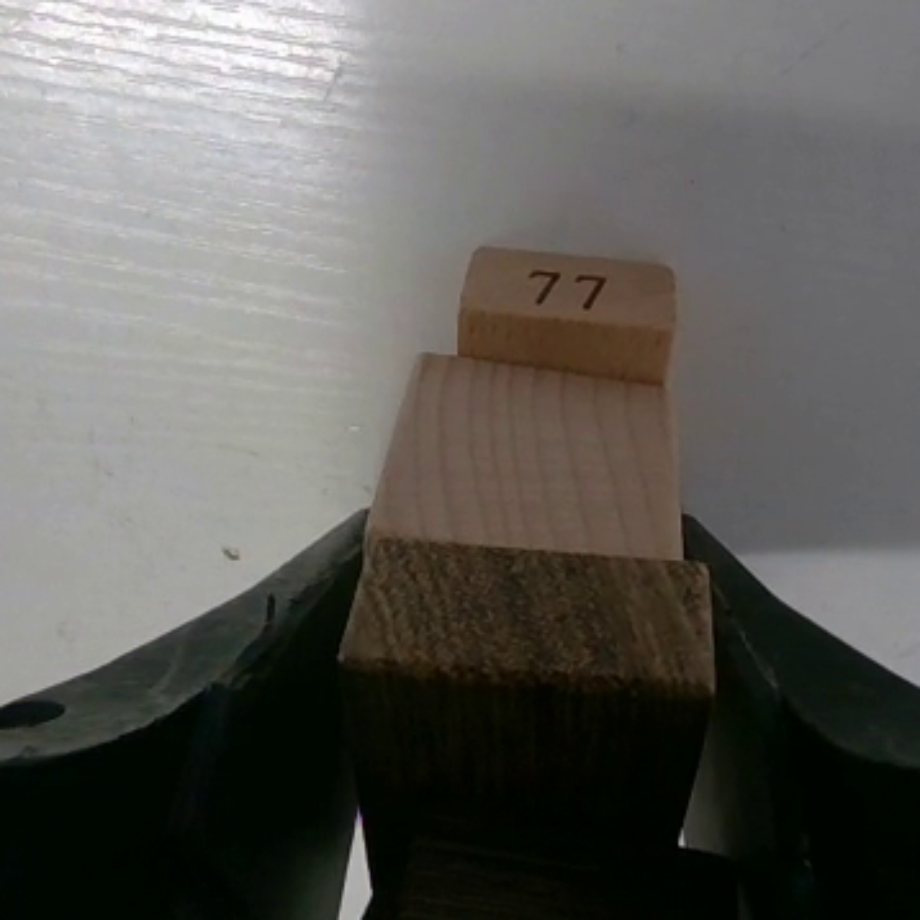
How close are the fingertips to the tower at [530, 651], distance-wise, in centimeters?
Close to 6.1 cm.
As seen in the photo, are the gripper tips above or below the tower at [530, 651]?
The gripper tips appear above the tower at [530, 651] in the photo.
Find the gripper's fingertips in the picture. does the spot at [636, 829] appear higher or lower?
The spot at [636, 829] is lower in the picture.
